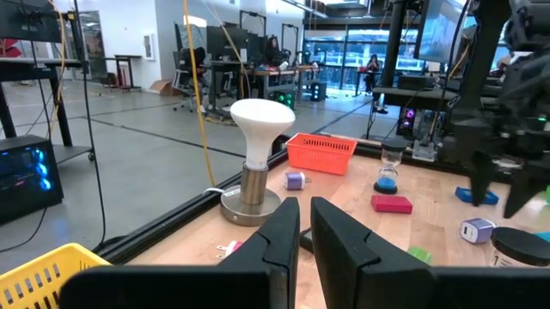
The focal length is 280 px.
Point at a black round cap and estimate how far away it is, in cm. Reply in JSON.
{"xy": [392, 145], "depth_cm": 52.3}
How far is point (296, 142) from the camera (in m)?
0.709
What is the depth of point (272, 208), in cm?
44.1
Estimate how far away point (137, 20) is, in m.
5.295
